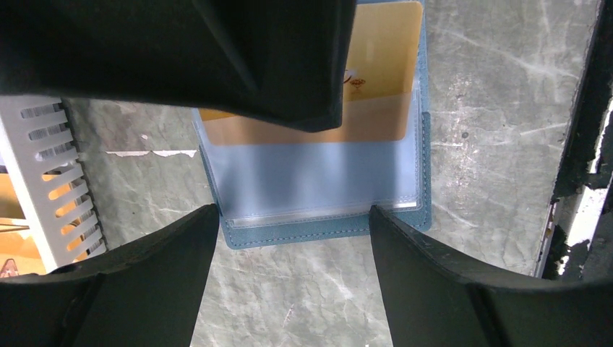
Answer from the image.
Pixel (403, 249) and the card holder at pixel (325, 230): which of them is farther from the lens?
The card holder at pixel (325, 230)
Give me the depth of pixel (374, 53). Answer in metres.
0.110 m
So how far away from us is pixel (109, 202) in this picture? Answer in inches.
6.9 in
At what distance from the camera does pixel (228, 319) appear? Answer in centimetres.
19.7 cm
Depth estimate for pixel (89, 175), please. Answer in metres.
0.171 m
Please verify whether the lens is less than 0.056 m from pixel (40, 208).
No
